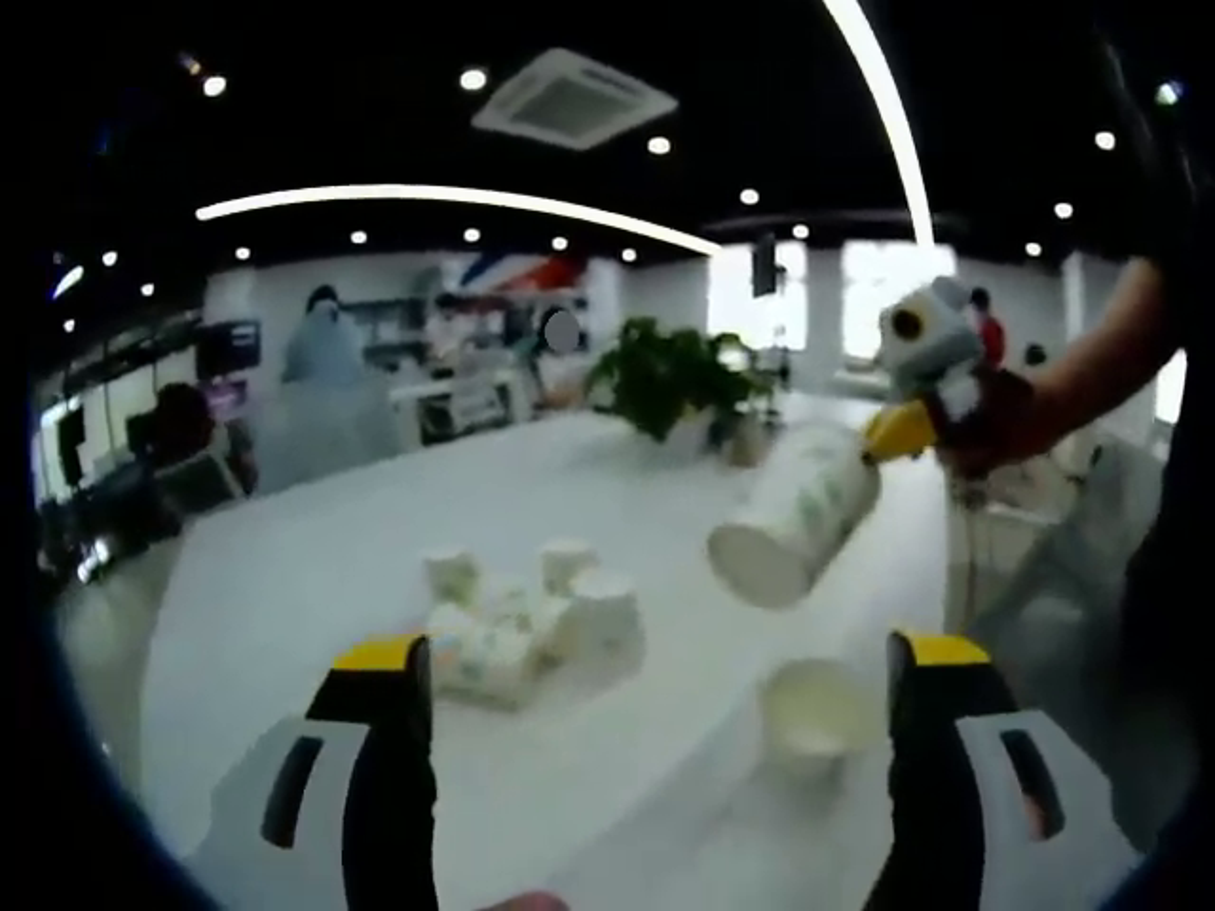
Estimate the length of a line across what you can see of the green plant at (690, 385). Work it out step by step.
Real span ≈ 29.1 cm
Edge pixels: (621, 334), (733, 417)
Span in pixels = √((733 - 621)² + (417 - 334)²) = 139 px
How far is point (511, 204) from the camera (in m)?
3.225
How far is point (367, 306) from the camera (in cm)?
362.1
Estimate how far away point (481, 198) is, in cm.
294.3
